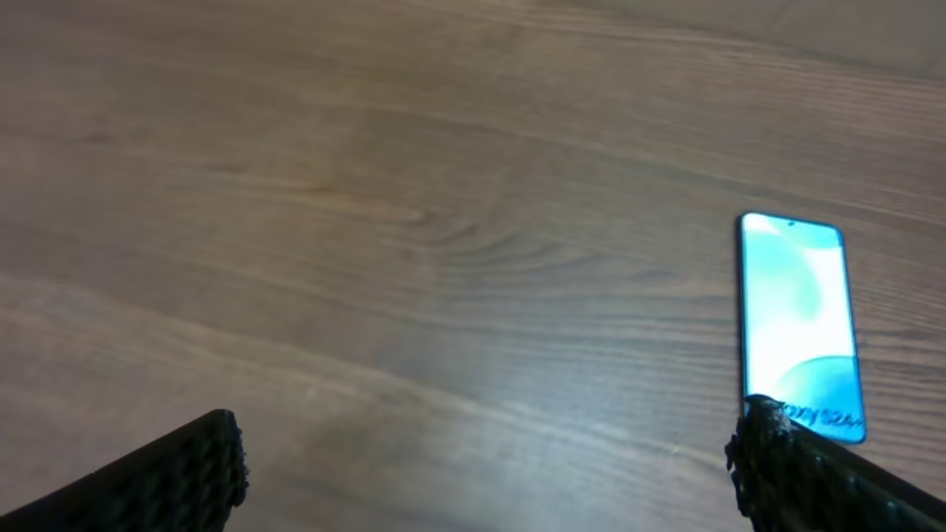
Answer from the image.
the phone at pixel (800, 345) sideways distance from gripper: right by 21.8 cm
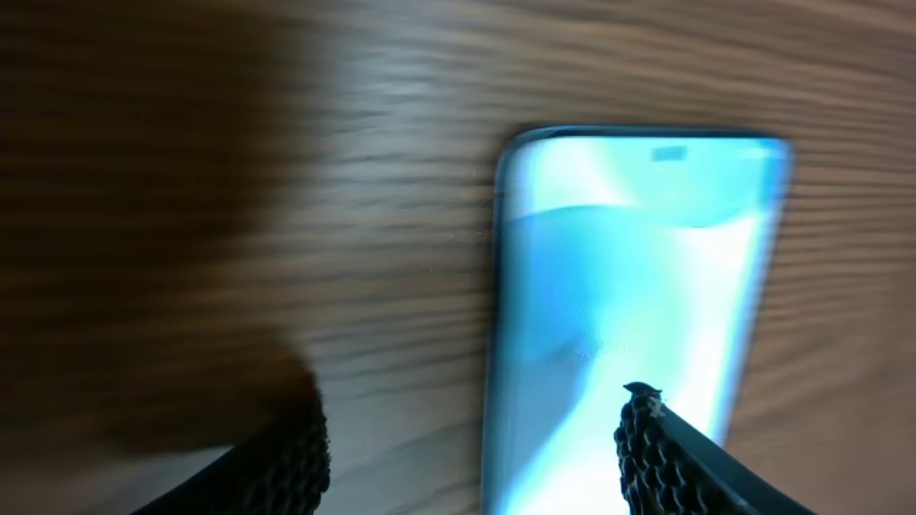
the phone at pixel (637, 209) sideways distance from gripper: right by 4.2 cm
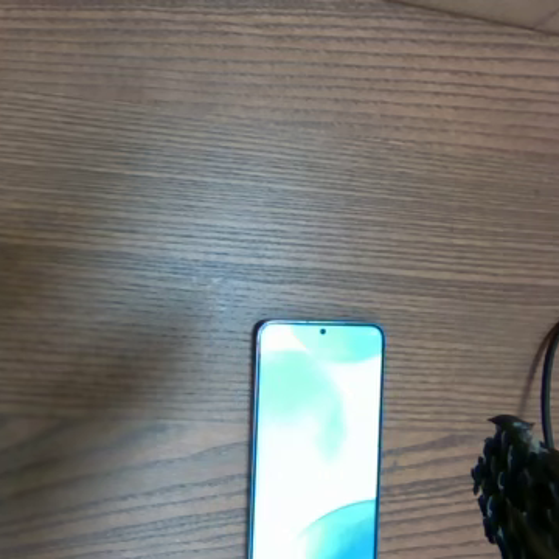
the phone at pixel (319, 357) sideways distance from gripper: right by 6.2 cm
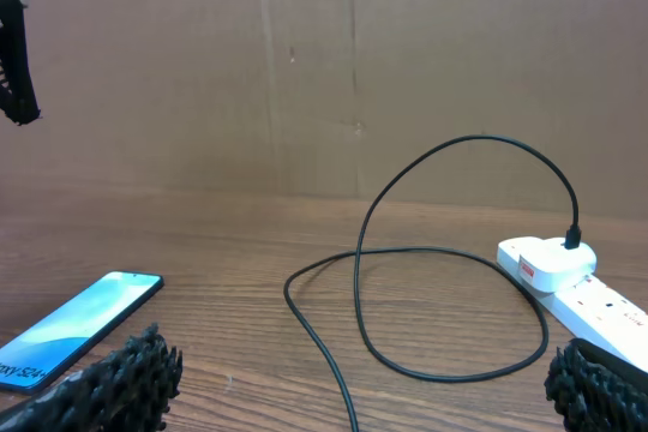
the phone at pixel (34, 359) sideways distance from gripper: left by 29.6 cm
